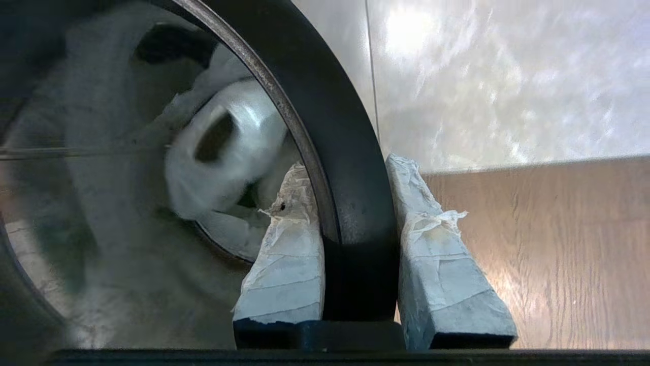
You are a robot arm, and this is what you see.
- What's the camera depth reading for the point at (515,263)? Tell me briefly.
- Roughly 662 millimeters from the viewpoint.
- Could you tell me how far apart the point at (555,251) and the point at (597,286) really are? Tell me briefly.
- ~101 millimeters
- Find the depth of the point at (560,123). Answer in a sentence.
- That's 692 millimeters.
